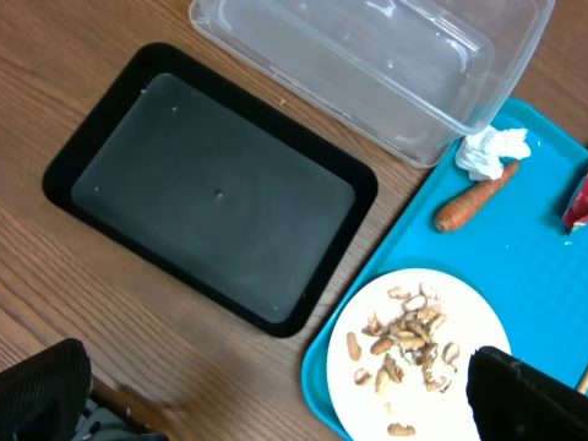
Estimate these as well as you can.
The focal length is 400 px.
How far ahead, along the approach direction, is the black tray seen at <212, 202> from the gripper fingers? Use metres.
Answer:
0.294 m.
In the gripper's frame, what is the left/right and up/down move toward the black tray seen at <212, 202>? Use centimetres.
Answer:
6.7 cm left, then 8.6 cm down.
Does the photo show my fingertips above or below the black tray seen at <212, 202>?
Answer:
Below.
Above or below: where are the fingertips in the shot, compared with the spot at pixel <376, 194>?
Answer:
Below.
